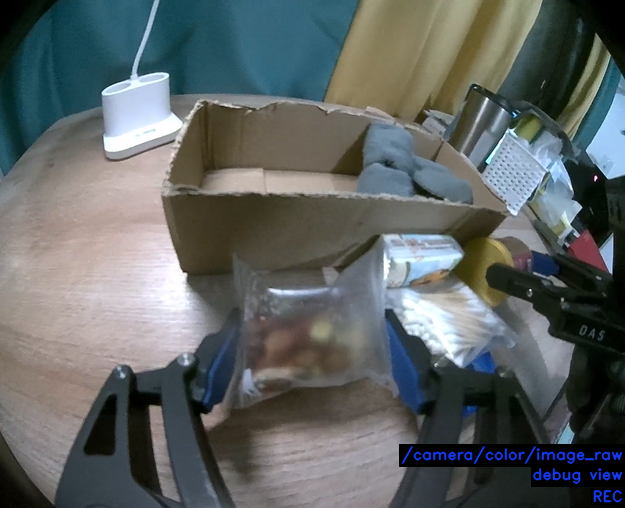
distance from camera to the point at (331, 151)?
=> 21.0 centimetres
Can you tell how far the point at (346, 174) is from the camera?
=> 23.4 centimetres
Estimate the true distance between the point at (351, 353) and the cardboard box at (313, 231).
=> 6.3 centimetres
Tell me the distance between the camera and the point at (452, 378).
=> 6.2 centimetres
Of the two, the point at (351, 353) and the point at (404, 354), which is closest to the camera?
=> The point at (404, 354)
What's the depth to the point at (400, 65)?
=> 33.9 centimetres
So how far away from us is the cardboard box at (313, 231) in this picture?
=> 12.0 centimetres
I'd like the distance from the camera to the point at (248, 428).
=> 9.2 centimetres
